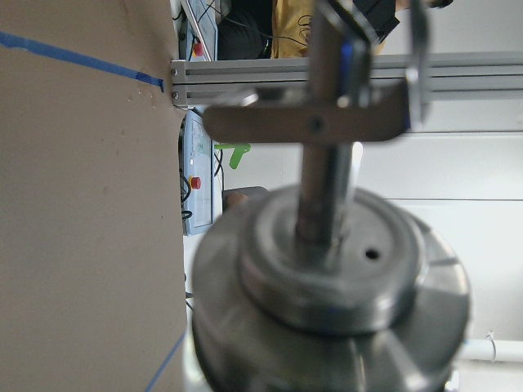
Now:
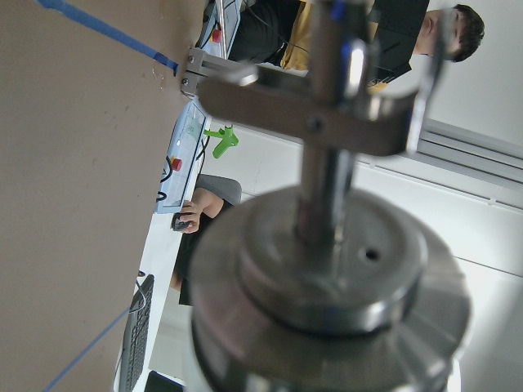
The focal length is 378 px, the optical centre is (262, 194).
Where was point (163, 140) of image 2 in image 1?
[170, 157]
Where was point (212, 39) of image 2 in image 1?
[194, 54]
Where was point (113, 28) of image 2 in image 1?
[85, 56]
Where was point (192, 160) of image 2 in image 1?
[211, 176]
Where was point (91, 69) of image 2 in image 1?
[74, 99]
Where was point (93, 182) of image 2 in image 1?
[110, 211]
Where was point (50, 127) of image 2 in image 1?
[49, 164]
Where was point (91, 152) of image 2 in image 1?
[99, 181]
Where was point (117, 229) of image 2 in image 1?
[150, 254]
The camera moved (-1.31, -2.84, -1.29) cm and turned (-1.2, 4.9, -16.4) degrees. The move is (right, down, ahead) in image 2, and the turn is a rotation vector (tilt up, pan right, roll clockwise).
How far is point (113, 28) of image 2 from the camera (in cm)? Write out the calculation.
Match in image 1: (85, 56)
Lens distortion: small
With the camera's turn undone = (85, 56) rotated by (1.2, -4.9, 16.4) degrees = (93, -10)
Shift in y = -10 - 28 = -38 px
Pixels from centre = -10 - 194 = -204 px
Depth = (focal length * move down - pixels from centre * move ahead) / shift = (378 * (-2.84) - (-204) * (-1.29)) / (-38) = (-1073.52 - 263.16) / (-38) = -1336.68 / (-38) = 35.2 cm
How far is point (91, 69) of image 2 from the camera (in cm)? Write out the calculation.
Match in image 1: (74, 99)
Lens distortion: small
With the camera's turn undone = (74, 99) rotated by (1.2, -4.9, 16.4) degrees = (69, 30)
Shift in y = 30 - 69 = -39 px
Pixels from centre = 30 - 194 = -164 px
Depth = (focal length * move down - pixels from centre * move ahead) / shift = (378 * (-2.84) - (-164) * (-1.29)) / (-39) = (-1073.52 - 211.56) / (-39) = -1285.08 / (-39) = 33.0 cm
